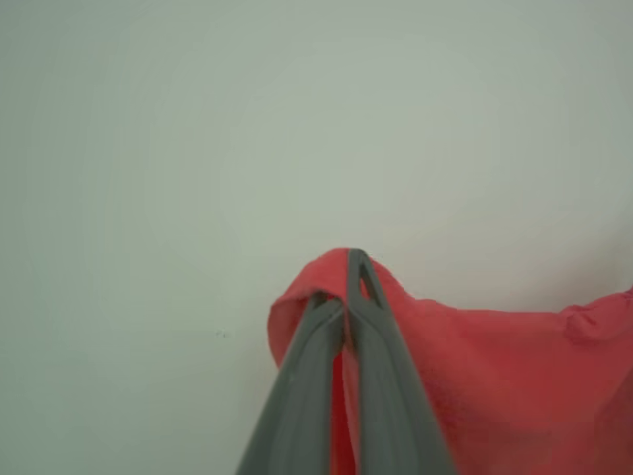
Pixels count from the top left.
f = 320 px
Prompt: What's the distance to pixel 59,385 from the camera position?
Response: 17.5 centimetres

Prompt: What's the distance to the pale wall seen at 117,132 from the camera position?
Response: 22.8 centimetres

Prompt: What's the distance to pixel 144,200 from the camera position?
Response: 19.3 centimetres

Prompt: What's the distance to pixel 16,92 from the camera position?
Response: 22.0 centimetres

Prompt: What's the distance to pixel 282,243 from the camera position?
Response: 20.1 centimetres

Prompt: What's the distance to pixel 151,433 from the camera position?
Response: 19.5 centimetres

